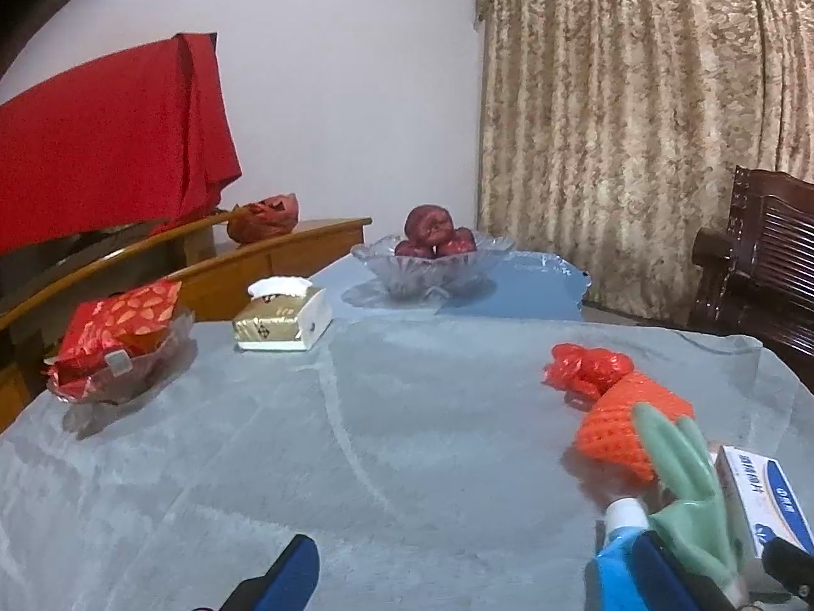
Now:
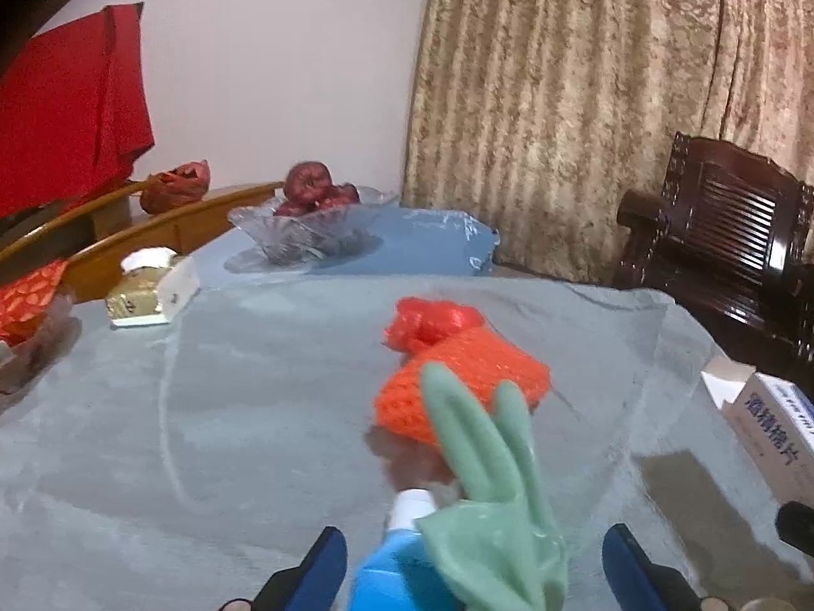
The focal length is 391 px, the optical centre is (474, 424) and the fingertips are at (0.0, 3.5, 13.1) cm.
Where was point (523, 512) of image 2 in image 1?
[720, 507]
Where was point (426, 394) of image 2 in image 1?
[639, 425]
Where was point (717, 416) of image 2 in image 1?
[807, 442]
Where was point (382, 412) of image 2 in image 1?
[585, 441]
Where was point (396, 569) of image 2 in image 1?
[621, 557]
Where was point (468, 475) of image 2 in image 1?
[677, 483]
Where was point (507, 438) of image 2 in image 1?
[700, 456]
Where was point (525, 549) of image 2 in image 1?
[721, 531]
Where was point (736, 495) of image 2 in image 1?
out of view
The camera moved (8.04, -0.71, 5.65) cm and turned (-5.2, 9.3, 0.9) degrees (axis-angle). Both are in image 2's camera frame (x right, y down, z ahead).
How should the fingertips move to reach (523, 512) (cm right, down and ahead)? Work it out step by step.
Same point in image 1: (720, 507)
Lens distortion: too large to triangulate
Depth ≈ 13.5 cm
Right of the camera = (x - centre x) * depth / focal length = (523 - 474) * 13.5 / 391 = 1.7 cm
Down from the camera = (y - centre y) * depth / focal length = (512 - 424) * 13.5 / 391 = 3.0 cm
Offset = (right, down, depth) - fingertips = (1.7, 3.0, 13.5) - (0.0, 3.5, 13.1) = (1.7, -0.5, 0.4) cm
Would the fingertips close on that exact spot? maybe
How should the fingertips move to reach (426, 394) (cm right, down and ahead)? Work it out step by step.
Same point in image 1: (639, 425)
Lens distortion: too large to triangulate
Depth ≈ 16.2 cm
Right of the camera = (x - centre x) * depth / focal length = (426 - 474) * 16.2 / 391 = -2.0 cm
Down from the camera = (y - centre y) * depth / focal length = (394 - 424) * 16.2 / 391 = -1.2 cm
Offset = (right, down, depth) - fingertips = (-2.0, -1.2, 16.2) - (0.0, 3.5, 13.1) = (-2.0, -4.7, 3.1) cm
Would the fingertips close on that exact spot? no
